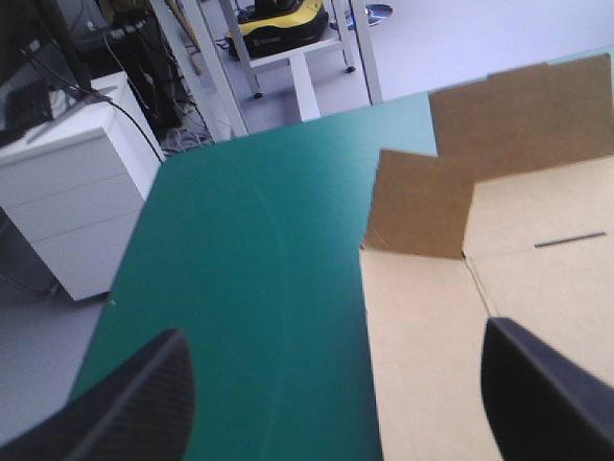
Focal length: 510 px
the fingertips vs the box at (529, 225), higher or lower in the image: Lower.
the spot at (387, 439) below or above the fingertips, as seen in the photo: Below.
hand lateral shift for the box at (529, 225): 18.8 centimeters right.
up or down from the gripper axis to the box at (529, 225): Down.
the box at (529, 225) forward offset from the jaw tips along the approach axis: 35.1 centimeters.
